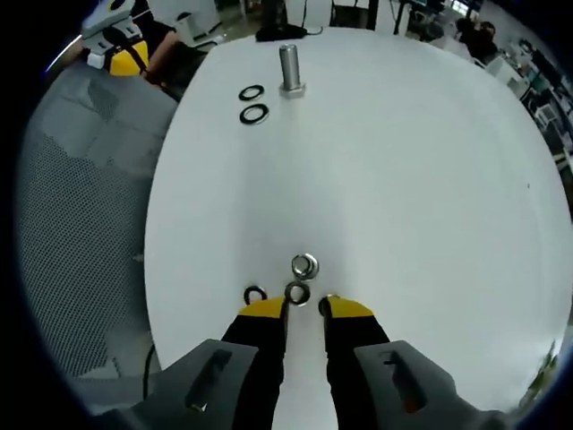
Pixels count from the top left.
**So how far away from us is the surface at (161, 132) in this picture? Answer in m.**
0.217

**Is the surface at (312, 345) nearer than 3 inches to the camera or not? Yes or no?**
No

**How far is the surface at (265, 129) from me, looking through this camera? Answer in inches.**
7.4

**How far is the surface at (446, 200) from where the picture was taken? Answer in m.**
0.150

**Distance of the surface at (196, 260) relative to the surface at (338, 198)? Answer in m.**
0.138

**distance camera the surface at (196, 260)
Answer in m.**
0.152

